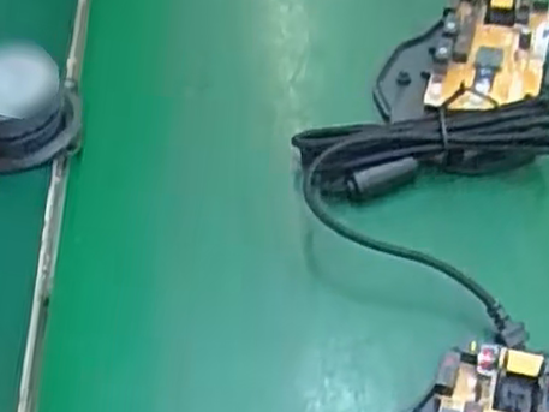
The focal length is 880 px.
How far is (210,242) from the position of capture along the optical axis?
0.770 m

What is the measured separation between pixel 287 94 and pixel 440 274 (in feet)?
0.396

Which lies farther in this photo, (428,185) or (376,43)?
(376,43)

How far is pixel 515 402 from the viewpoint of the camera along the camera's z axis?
0.914ft

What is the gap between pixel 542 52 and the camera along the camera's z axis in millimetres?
372

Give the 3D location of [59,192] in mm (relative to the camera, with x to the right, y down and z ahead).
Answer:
(-90, -6, 364)

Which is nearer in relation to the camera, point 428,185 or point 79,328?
point 428,185

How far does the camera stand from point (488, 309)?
292mm

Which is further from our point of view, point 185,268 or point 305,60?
point 185,268

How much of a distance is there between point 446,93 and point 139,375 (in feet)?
1.788

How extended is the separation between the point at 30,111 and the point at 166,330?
47.2 cm

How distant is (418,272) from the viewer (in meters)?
0.298

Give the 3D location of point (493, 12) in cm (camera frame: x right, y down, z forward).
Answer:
(9.7, -8.6, 39.1)

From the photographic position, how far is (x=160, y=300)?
813mm

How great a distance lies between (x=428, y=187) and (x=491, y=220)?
0.027 metres

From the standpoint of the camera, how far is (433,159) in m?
0.339

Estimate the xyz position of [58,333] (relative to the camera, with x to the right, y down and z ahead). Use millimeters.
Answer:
(-211, 124, 854)

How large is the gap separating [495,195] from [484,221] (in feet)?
0.042

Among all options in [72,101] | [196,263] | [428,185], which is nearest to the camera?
[428,185]

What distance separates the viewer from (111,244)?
812mm

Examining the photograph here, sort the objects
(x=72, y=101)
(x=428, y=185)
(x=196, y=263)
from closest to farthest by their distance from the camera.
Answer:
(x=428, y=185) → (x=72, y=101) → (x=196, y=263)

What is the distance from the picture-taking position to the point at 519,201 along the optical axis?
1.107ft
